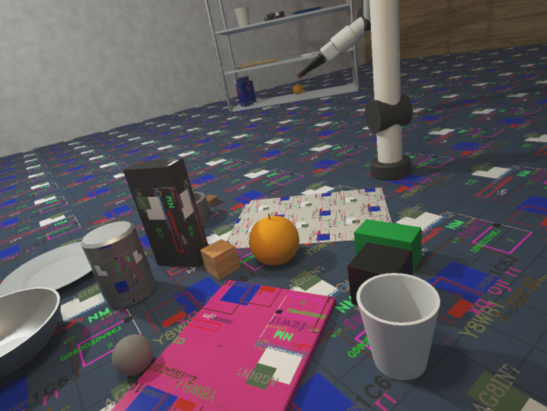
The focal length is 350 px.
In camera coordinates, the can @ (119, 264) has a depth of nineteen inches.
The image puts the ball @ (132, 354) at a depth of fifteen inches.
Measured point to point, the can @ (119, 264) and the cube @ (220, 259) are six inches apart.
The depth at the cube @ (220, 259) is twenty-one inches.
When the surface at (177, 312) and the surface at (349, 213) are compared by distance to the camera, the closer is the surface at (177, 312).
The plate @ (49, 270) appears at a camera distance of twenty-six inches.
In the depth comparison of the surface at (131, 202) and the surface at (173, 344), the closer one is the surface at (173, 344).
